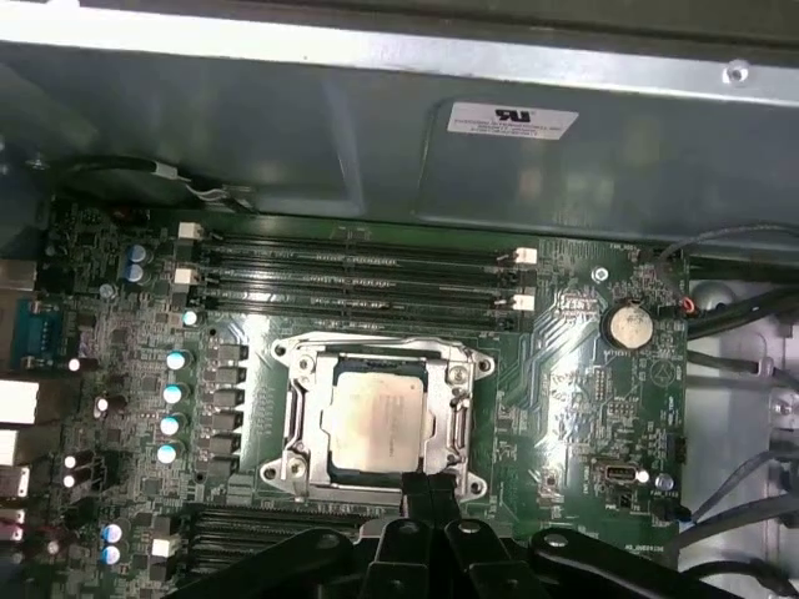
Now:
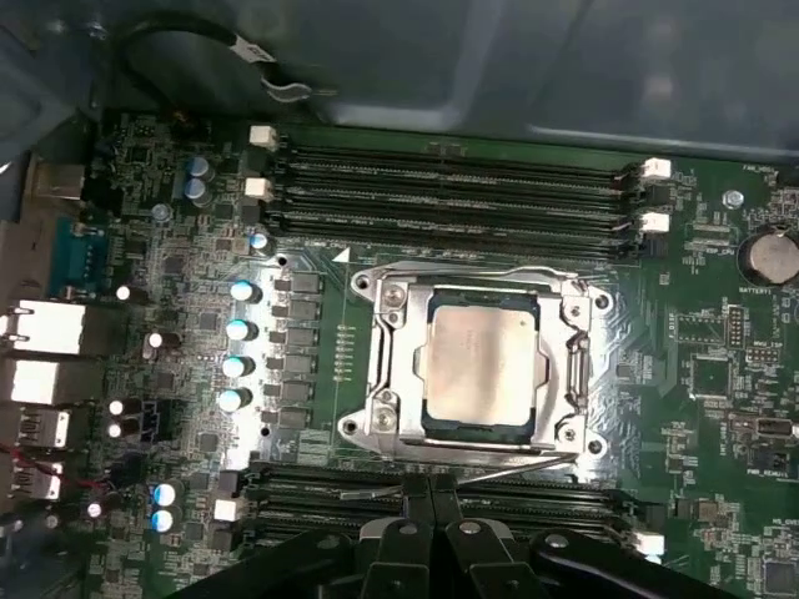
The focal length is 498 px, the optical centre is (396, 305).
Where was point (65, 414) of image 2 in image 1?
[26, 469]
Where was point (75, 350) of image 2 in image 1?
[31, 420]
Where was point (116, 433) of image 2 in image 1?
[70, 483]
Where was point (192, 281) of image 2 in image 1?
[136, 349]
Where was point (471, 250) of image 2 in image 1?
[373, 321]
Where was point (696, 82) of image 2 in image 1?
[540, 199]
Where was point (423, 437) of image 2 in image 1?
[329, 482]
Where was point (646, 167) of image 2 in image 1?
[517, 255]
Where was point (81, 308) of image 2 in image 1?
[35, 385]
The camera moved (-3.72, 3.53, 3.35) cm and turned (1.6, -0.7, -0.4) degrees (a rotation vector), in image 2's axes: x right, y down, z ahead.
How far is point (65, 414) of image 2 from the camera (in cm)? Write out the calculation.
Match in image 1: (26, 469)
Lens distortion: small
Without the rotation = (26, 469) rotated by (-1.6, 0.7, 0.4) degrees = (31, 480)
Shift in y = 480 − 414 = 66 px
Pixels from centre = 480 − 305 = 175 px
Depth = (focal length × move down − pixels from centre × move ahead) / shift = (498 × 3.53 − 175 × 3.35) / 66 = (1757.94 − 586.25) / 66 = 1171.69 / 66 = 17.8 cm
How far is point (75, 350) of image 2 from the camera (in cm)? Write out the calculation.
Match in image 1: (31, 420)
Lens distortion: small
Without the rotation = (31, 420) rotated by (-1.6, 0.7, 0.4) degrees = (37, 431)
Shift in y = 431 − 350 = 81 px
Pixels from centre = 431 − 305 = 126 px
Depth = (focal length × move down − pixels from centre × move ahead) / shift = (498 × 3.53 − 126 × 3.35) / 81 = (1757.94 − 422.1) / 81 = 1335.84 / 81 = 16.5 cm
